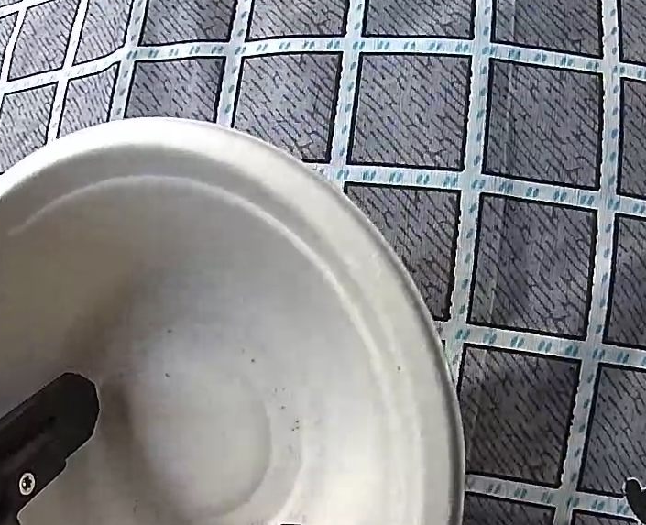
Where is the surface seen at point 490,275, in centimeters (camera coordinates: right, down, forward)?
(4.9, 0.3, 16.1)

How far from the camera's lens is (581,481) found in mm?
148

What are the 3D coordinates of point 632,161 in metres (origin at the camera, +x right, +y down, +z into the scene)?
(0.091, -0.035, 0.151)

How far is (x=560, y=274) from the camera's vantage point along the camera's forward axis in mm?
156

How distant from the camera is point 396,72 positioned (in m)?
0.174

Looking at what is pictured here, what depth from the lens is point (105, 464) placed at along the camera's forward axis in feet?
0.505

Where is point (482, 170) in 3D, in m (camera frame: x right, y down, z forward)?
(0.047, -0.029, 0.164)

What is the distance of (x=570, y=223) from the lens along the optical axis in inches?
6.15

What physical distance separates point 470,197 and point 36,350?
0.140m

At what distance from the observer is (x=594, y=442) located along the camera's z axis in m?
0.148

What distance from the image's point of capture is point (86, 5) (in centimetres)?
20.8

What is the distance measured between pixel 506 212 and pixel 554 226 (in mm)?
15

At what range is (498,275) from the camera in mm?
161

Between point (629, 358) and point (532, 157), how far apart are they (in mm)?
67

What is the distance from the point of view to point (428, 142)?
17.0cm
